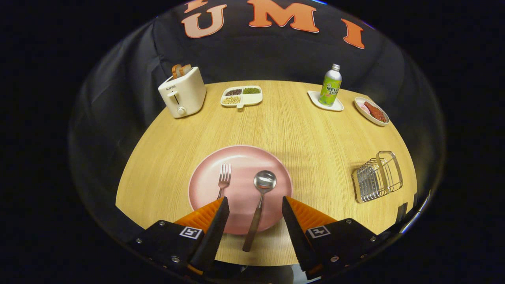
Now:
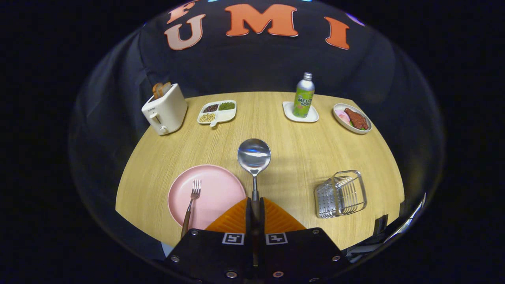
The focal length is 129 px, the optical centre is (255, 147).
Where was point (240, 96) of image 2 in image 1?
[263, 83]
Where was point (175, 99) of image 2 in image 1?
[196, 80]
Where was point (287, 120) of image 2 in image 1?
[315, 107]
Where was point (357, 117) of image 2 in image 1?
[376, 111]
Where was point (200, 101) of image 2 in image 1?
[219, 86]
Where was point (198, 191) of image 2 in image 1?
[227, 177]
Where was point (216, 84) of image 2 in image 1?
[235, 72]
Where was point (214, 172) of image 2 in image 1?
[247, 155]
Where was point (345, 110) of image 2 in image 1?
[365, 103]
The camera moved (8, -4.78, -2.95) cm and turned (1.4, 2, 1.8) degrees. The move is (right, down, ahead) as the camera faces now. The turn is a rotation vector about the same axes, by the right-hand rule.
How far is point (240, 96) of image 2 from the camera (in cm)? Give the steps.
Same point in image 1: (263, 83)
Lens distortion: too large to triangulate
Depth by eye ≈ 60.4 cm
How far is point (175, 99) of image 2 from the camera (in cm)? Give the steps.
Same point in image 1: (196, 80)
Lens distortion: too large to triangulate
Depth by eye ≈ 41.7 cm
